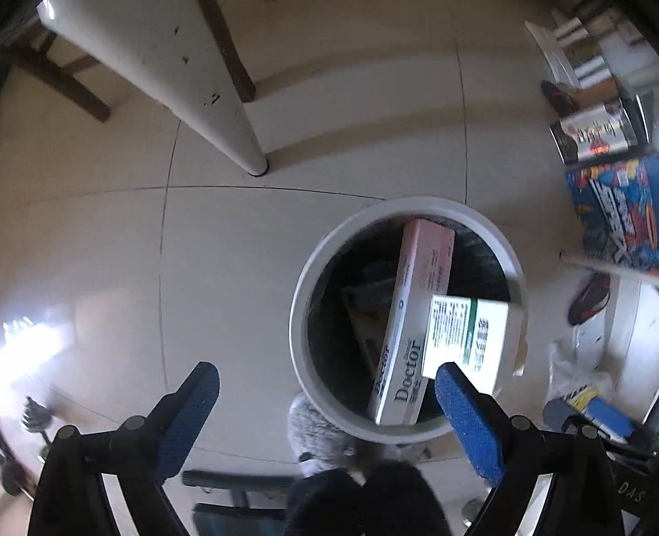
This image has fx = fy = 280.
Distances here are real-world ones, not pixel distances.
The Euclidean distance from pixel (263,371) to pixel (477,116) measures 28.0 inches.
The direct distance between pixel (110,418) and pixel (400,80) works out to 42.2 inches.
From where the picture was taken, pixel (263,371) is about 19.6 inches away.
In this image, the depth of pixel (400,402) is roughly 9.6 inches.
Measured from the camera, pixel (225,252) is 19.1 inches away.
